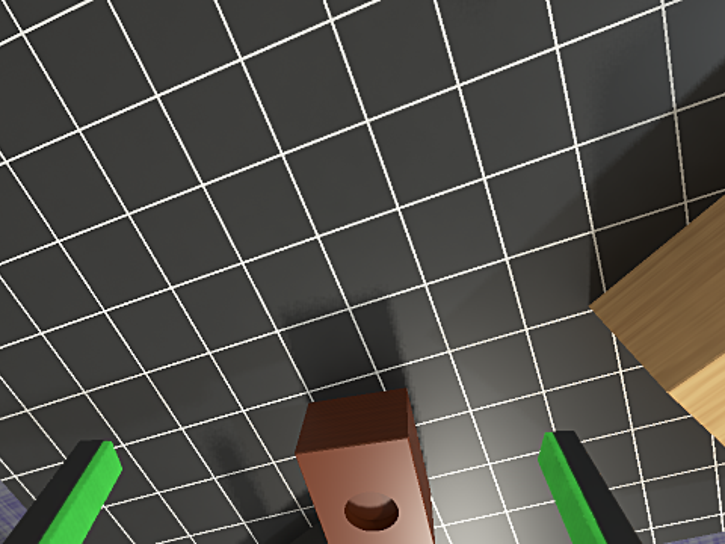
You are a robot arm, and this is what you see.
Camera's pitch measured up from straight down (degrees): 22
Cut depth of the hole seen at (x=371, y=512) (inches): 0.2
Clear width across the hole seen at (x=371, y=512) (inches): 0.9
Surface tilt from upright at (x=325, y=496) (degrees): 90
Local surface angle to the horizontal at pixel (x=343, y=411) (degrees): 90
